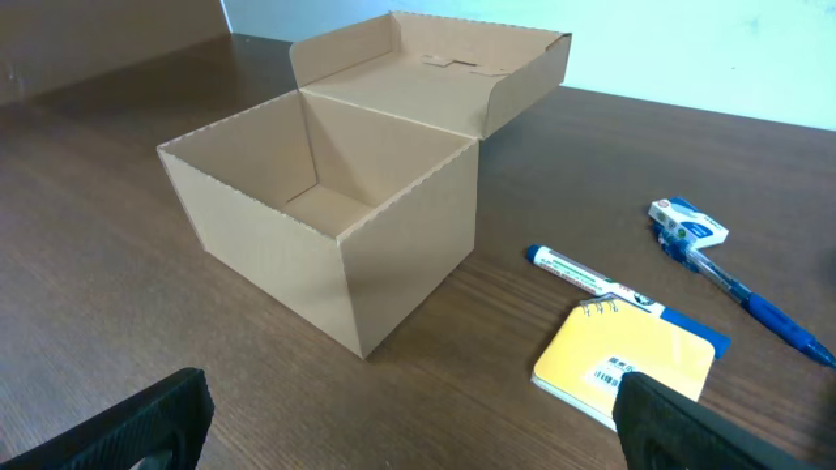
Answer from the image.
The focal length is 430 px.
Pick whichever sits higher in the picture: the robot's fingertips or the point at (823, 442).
The robot's fingertips.
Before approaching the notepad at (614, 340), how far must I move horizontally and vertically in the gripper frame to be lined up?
Right: 122 mm, then down: 95 mm.
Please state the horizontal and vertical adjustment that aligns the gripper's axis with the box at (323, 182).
Left: 96 mm, then down: 62 mm.
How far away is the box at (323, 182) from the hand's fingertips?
366 mm.
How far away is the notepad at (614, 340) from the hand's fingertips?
206 mm.
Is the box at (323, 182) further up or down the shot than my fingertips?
Up.
